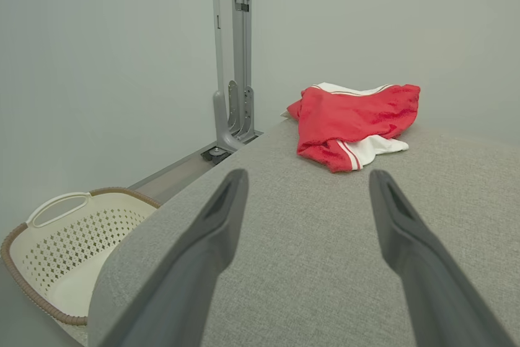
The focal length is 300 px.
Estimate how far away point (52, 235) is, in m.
0.516
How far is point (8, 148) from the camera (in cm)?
45.7
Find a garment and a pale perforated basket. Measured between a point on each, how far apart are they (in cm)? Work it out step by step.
Garment: at (351, 120), depth ~ 39.7 cm
Pale perforated basket: at (56, 251), depth ~ 52.0 cm
Offset across the image ~ 54.1 cm
Depth offset = 52.0 - 39.7 = 12.3 cm
Straight-line distance = sqrt(offset across the image**2 + depth offset**2) = sqrt(54.1**2 + 12.3**2) = 55.5 cm
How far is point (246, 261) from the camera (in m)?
0.243
